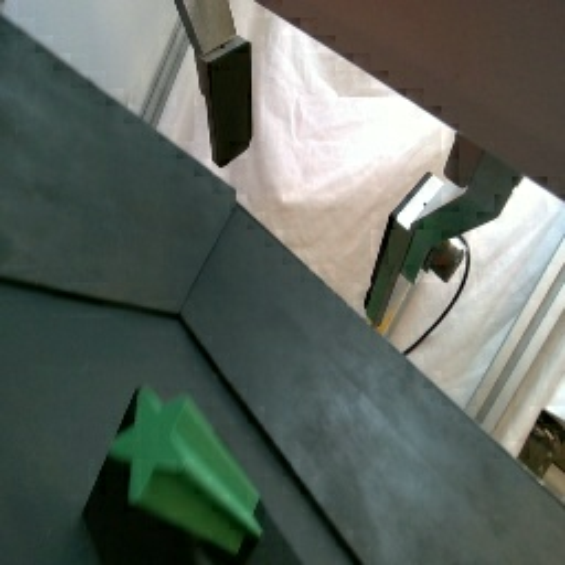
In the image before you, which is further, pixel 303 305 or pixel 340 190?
pixel 340 190

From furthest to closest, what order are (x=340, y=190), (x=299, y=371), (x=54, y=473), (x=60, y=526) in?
1. (x=340, y=190)
2. (x=299, y=371)
3. (x=54, y=473)
4. (x=60, y=526)

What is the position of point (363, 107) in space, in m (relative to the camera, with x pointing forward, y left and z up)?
(0.678, -0.172, 0.263)

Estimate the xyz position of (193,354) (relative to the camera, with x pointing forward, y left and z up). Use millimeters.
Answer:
(471, 113, -71)

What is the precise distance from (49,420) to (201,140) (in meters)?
0.719

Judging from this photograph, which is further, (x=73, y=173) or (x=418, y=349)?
(x=418, y=349)

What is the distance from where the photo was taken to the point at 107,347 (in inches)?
14.18

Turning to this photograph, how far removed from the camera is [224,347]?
18.92 inches

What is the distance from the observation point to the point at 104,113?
1.444ft

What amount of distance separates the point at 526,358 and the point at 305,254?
0.369 meters

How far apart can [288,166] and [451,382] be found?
0.426 metres

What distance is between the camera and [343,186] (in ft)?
2.135

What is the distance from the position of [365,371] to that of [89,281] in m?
0.353

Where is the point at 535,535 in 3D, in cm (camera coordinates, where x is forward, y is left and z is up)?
(35.7, -27.0, -19.5)

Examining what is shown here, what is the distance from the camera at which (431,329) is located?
1.820ft

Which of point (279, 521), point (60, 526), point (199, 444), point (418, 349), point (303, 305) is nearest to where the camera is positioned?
point (199, 444)

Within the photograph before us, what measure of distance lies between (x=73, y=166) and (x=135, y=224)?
9.0cm

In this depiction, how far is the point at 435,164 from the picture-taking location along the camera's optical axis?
58.2cm

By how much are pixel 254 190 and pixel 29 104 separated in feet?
1.444

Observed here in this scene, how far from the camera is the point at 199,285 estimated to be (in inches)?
21.36

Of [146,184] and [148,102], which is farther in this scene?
[148,102]

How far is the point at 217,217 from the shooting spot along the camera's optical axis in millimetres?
610

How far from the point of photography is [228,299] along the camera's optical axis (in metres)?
0.527
